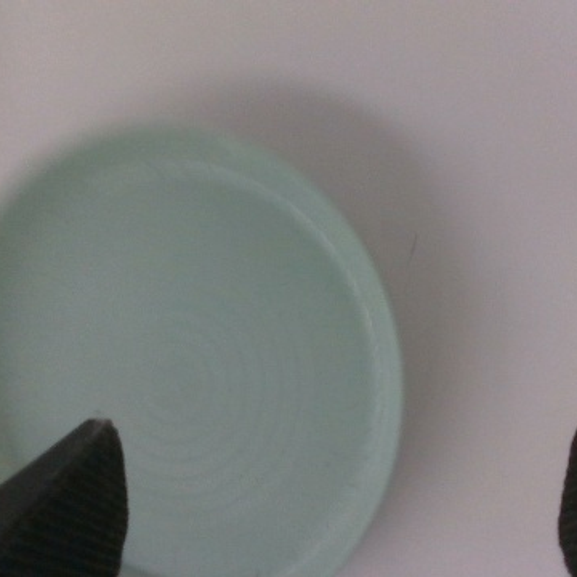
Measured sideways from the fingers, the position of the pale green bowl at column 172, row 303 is 2.2 in to the left.
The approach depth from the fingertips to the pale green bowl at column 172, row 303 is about 6.0 in.
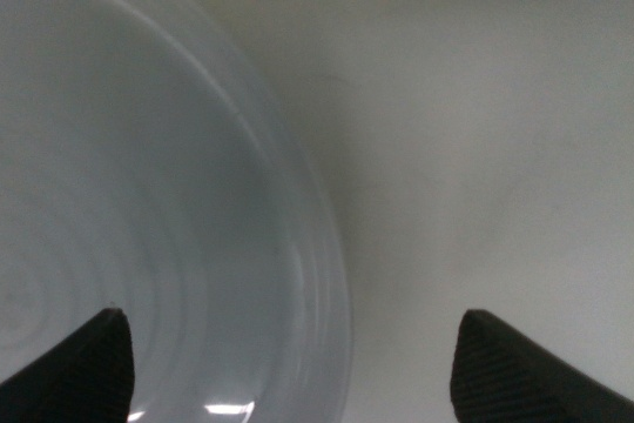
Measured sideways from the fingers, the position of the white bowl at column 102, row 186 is 1.8 in to the left.
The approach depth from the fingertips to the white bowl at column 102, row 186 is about 1.1 in.
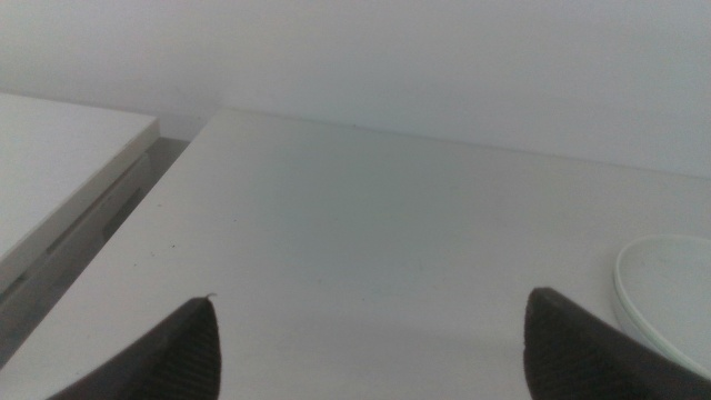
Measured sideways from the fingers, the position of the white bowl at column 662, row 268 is 10.3 in to the right.
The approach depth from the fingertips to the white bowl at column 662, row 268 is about 11.1 in.
